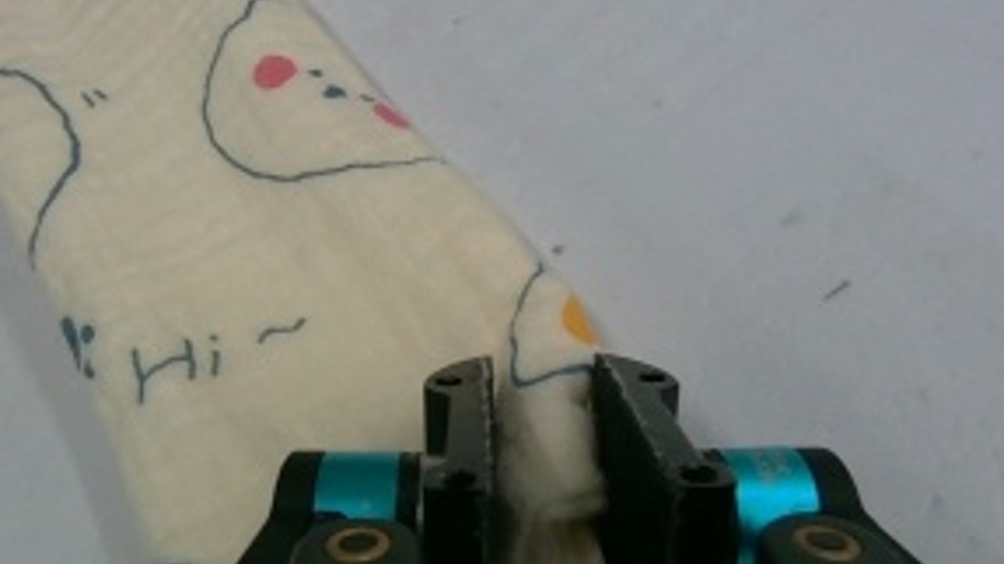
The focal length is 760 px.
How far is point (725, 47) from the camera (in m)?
0.140
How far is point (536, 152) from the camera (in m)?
0.140
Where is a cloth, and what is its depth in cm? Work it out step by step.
Position in the image: (271, 257)
Edge pixels: (90, 377), (487, 204)
Size in pixels = sqrt((487 - 90)**2 + (377 - 204)**2) = 433 px
True size ~ 7.0 cm
Distance from the camera = focal length * true size / size in pixels = 760 * 7.0 / 433 = 12.3 cm
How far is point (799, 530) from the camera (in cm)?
6.9
